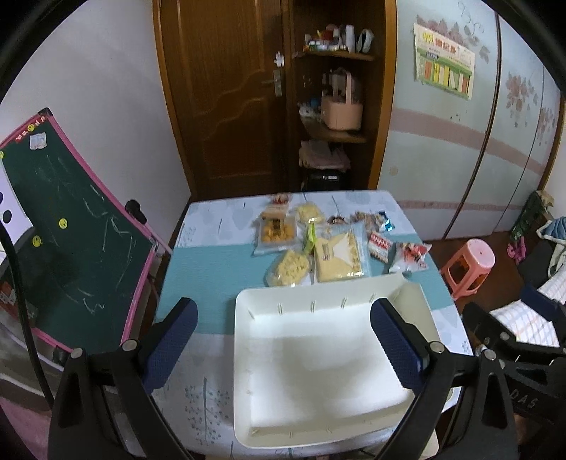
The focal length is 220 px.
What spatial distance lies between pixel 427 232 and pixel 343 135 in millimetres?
941

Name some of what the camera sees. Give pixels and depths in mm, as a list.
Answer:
- table (198, 269): 476 mm
- orange snack pack (275, 232): 495 mm
- white empty tray (301, 301): 367 mm
- red-white cookie pack (379, 246): 469 mm
- red-white bun packet (410, 254): 413 mm
- large yellow cake packet (340, 253): 447 mm

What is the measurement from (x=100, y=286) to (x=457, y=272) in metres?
1.88

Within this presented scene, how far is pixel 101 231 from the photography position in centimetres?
49.6

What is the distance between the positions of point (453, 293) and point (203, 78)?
2.13 meters

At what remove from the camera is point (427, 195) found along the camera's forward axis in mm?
1078

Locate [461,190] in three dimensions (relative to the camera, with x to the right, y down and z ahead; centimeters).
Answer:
(117.7, -32.0, 103.0)

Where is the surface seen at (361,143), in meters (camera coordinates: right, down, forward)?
(0.417, -0.502, 1.004)

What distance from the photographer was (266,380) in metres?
0.31

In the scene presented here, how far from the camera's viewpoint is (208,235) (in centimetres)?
55.6

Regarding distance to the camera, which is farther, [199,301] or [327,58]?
[327,58]

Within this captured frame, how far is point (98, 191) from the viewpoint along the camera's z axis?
0.50 meters

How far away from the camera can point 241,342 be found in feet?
1.00

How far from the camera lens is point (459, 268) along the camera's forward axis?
3.798 feet

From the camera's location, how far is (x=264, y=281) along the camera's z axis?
17.72 inches

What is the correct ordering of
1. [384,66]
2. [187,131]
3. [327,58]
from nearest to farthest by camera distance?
[384,66]
[327,58]
[187,131]

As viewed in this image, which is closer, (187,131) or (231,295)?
(231,295)

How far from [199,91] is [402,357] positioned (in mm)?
1645
